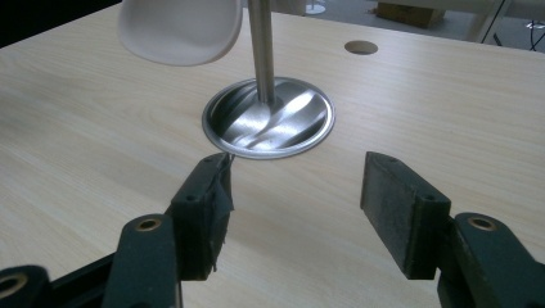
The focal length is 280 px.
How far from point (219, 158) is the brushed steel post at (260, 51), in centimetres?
That's roughly 19.7cm.
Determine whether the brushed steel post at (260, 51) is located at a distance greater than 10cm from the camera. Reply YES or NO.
YES
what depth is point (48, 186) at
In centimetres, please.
Roughly 26.3cm.
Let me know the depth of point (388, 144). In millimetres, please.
Somewhere near 278mm.
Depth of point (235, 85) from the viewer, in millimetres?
Point (235, 85) sits about 351mm away.
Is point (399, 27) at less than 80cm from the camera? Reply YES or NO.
NO
